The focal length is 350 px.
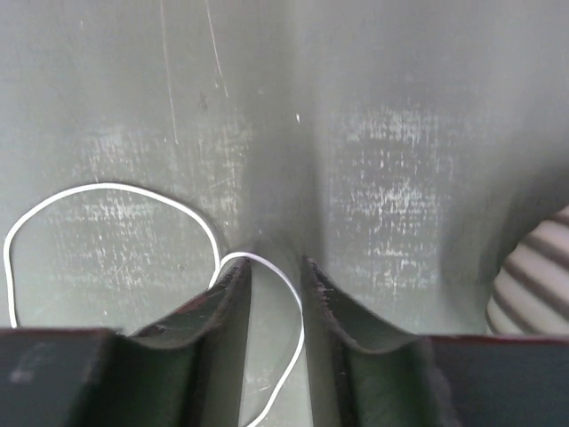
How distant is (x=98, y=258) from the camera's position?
0.517 ft

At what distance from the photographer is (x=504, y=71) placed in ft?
0.414

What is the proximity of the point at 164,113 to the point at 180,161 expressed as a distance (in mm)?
20

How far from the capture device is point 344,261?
0.495ft

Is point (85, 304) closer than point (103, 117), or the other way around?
point (103, 117)

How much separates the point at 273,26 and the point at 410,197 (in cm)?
8.4

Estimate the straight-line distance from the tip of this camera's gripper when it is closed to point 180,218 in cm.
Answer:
4.5

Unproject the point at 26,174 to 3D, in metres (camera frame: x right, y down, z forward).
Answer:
(-0.111, -0.018, 0.148)

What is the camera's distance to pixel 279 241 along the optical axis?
15.0 cm

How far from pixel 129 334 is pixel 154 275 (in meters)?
0.036

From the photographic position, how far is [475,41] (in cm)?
12.4

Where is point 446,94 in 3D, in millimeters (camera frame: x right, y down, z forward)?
(61, -46, 130)

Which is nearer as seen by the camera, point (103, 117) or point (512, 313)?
point (512, 313)

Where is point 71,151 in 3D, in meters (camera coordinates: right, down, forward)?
(-0.089, -0.027, 0.144)

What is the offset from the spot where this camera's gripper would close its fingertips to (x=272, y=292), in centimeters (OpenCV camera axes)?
(-0.2, 1.4, 0.8)

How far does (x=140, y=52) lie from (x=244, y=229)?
80 mm

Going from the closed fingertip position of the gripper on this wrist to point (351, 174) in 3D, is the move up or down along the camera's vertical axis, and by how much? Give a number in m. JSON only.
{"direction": "up", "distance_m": 0.037}

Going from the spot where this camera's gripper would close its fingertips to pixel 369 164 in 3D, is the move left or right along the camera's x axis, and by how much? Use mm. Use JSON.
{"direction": "right", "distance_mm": 38}

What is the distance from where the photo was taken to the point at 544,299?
0.104 meters

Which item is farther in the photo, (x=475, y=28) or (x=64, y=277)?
(x=64, y=277)

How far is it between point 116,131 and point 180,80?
0.112 ft

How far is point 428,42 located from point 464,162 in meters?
0.047

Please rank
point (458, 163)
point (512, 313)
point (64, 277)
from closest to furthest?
point (512, 313), point (458, 163), point (64, 277)

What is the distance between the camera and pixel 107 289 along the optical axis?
16.2cm

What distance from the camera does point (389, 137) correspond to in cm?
13.5

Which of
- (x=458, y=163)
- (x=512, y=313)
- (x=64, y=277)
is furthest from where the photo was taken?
(x=64, y=277)

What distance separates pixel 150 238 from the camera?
0.502 ft
